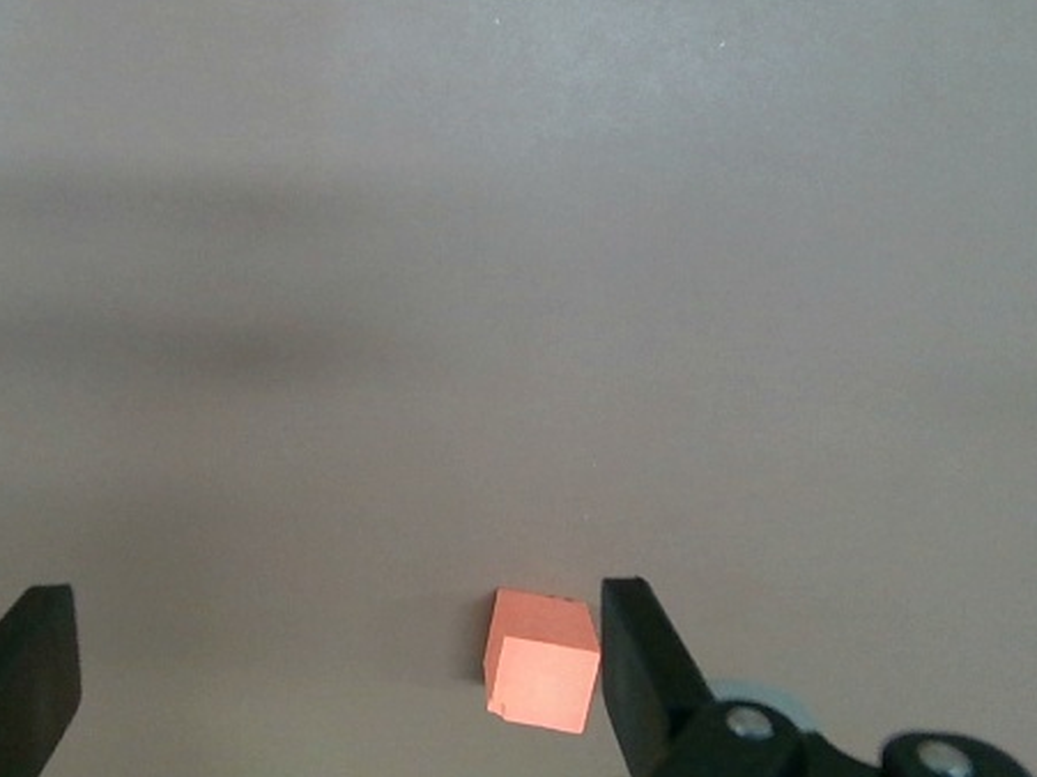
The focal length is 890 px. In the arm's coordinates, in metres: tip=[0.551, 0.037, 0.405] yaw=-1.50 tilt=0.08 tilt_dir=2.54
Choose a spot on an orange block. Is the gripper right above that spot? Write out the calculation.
Orange block: pixel (541, 665)
Going straight down, the gripper lands at: (409, 247)
Gap right in the picture ≈ 0.080 m
Gap up in the picture ≈ -0.257 m
Picture right, in the arm's axes = (cos(yaw), sin(yaw)) = (cos(-1.50), sin(-1.50)) = (0.071, -0.997)
Picture up, in the arm's axes = (-sin(yaw), cos(yaw)) = (0.997, 0.071)
Move = gap right × picture right + gap up × picture up = 0.080 × (0.071, -0.997) + (-0.257) × (0.997, 0.071) = (-0.251, -0.098) m
Goal = tip + move = (0.551, 0.037) + (-0.251, -0.098) = (0.300, -0.061) m
Length of the move = √((-0.251)² + (-0.098)²) = 0.269 m
Lined up (within 0.02 m)? 0.269 ≥ 0.02, so no
